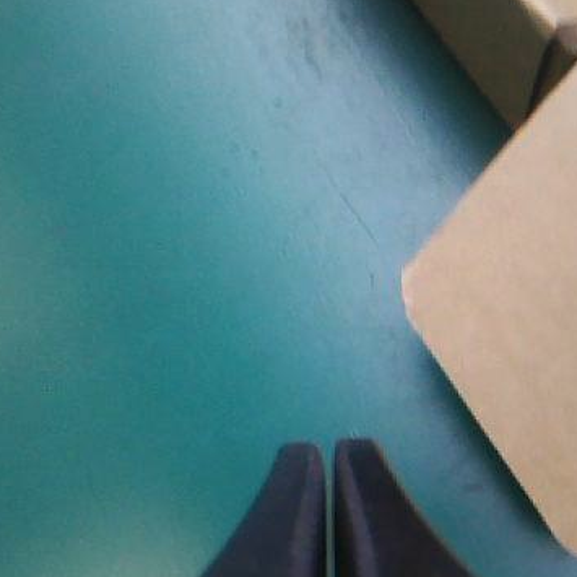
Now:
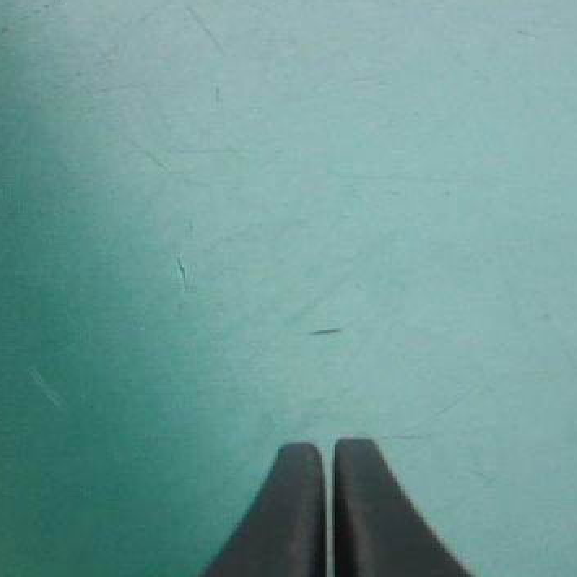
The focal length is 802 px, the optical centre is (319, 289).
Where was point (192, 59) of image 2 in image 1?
[339, 257]
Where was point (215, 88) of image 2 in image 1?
[360, 284]
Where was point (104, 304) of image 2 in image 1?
hidden
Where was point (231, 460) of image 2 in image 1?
out of view
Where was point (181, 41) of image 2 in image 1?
[329, 240]
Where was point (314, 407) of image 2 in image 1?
hidden
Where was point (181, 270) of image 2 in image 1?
hidden
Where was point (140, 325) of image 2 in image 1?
hidden
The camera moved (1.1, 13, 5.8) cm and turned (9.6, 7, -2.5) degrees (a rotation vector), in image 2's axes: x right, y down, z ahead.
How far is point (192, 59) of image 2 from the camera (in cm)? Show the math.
Same point in image 1: (339, 257)
Lens distortion: small
With the camera's turn undone = (339, 257) rotated by (-9.6, -7, 2.5) degrees = (239, 391)
Parallax in y = 391 - 59 = 332 px
Pixels from centre = 391 - 289 = 102 px
Depth = (focal length * move down - pixels from centre * move ahead) / parallax = (802 * 13 - 102 * 5.8) / 332 = (10426 - 591.6) / 332 = 9834.4 / 332 = 29.6 cm
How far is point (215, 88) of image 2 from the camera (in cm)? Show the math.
Same point in image 1: (360, 284)
Lens distortion: small
With the camera's turn undone = (360, 284) rotated by (-9.6, -7, 2.5) degrees = (259, 419)
Parallax in y = 419 - 88 = 331 px
Pixels from centre = 419 - 289 = 130 px
Depth = (focal length * move down - pixels from centre * move ahead) / parallax = (802 * 13 - 130 * 5.8) / 331 = (10426 - 754) / 331 = 9672 / 331 = 29.2 cm
